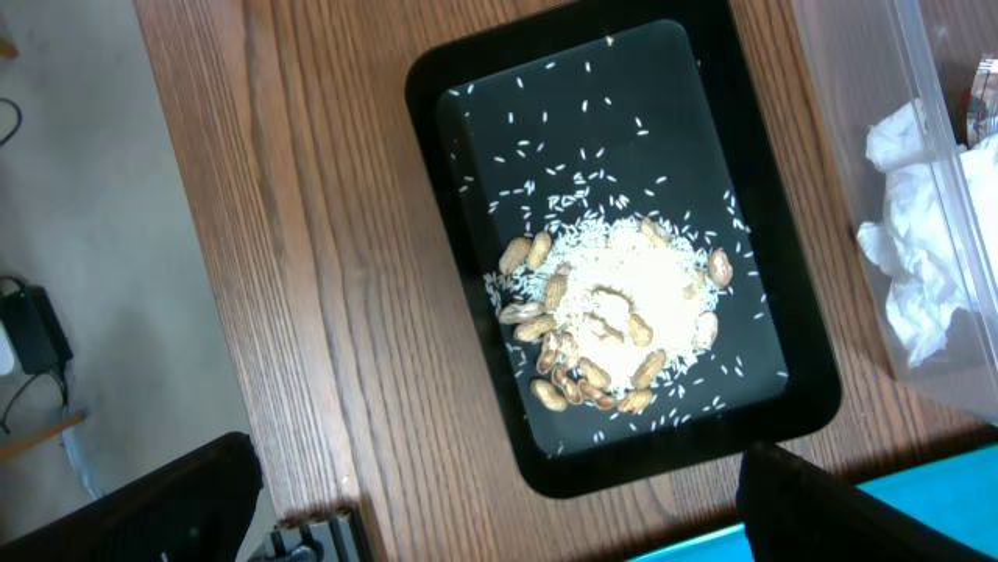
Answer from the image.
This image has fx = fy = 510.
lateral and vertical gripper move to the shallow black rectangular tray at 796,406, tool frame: right 18.3 centimetres; down 13.4 centimetres
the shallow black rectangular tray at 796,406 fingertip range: 28.7 centimetres
